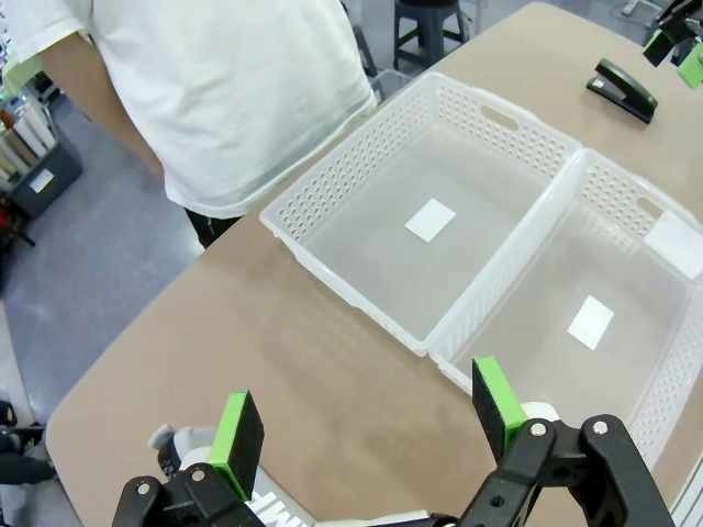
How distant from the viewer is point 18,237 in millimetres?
2039

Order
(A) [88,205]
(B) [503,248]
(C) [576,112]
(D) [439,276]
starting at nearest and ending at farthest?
(B) [503,248] < (D) [439,276] < (C) [576,112] < (A) [88,205]

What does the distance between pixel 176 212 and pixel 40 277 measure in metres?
1.012

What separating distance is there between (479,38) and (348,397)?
62.4 centimetres

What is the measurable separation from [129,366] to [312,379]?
23.4cm

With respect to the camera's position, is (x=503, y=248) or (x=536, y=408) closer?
(x=536, y=408)

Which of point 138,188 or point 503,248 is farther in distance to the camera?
point 138,188

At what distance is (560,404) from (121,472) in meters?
0.471

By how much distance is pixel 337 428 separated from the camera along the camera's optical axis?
355 millimetres

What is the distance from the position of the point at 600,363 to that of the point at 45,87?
4.266 metres

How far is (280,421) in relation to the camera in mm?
366

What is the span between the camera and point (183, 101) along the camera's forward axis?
43.8cm

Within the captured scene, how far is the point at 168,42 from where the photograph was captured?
1.227 ft

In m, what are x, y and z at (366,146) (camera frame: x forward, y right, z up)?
(0.444, 0.015, 0.142)

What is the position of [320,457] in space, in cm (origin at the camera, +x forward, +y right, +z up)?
(34.4, -3.1, -17.5)

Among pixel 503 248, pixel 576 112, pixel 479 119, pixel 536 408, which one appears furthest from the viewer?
pixel 576 112

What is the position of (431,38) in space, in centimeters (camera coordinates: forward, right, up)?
(158.2, 35.2, 104.8)

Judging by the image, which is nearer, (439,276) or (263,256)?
(439,276)

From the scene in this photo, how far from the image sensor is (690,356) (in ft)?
0.879

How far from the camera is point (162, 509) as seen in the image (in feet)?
0.272

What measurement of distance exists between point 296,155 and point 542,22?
55.3cm

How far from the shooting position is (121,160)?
211.8cm

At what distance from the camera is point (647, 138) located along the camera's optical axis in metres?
0.450
